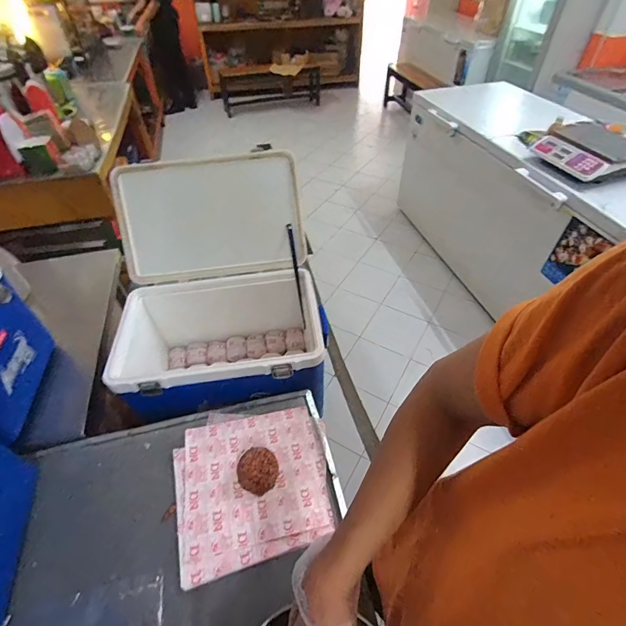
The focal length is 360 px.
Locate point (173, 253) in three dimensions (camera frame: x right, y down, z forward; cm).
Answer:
(-45.7, -19.6, 118.6)

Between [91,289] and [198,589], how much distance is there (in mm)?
1705

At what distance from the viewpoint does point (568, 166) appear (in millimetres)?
1423

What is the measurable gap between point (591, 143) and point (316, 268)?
143.9cm

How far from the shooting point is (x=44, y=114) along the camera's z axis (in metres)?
1.786

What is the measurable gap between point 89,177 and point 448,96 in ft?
6.777

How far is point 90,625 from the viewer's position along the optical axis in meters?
0.576

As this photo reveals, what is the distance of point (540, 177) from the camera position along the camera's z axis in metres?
1.496

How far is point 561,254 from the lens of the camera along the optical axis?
1495 millimetres

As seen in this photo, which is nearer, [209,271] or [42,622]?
[42,622]

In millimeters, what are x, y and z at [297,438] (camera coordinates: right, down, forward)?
(-33, 272, 783)

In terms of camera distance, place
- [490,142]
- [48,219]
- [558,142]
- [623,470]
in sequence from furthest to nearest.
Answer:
[48,219] > [490,142] > [558,142] > [623,470]

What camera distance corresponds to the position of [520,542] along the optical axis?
0.253 m

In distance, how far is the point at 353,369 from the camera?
5.903 ft

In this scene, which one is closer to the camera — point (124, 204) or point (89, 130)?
point (124, 204)

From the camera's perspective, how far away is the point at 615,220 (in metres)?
1.281

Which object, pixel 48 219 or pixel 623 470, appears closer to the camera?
pixel 623 470

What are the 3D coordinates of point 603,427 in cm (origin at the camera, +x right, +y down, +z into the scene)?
(16.2, 6.4, 20.1)

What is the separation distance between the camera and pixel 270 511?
686mm

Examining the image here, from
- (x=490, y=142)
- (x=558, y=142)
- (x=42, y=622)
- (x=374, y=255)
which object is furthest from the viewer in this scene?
(x=374, y=255)

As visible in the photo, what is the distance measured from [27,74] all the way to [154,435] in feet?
7.041

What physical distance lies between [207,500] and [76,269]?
5.281 ft

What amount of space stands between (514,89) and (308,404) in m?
2.228
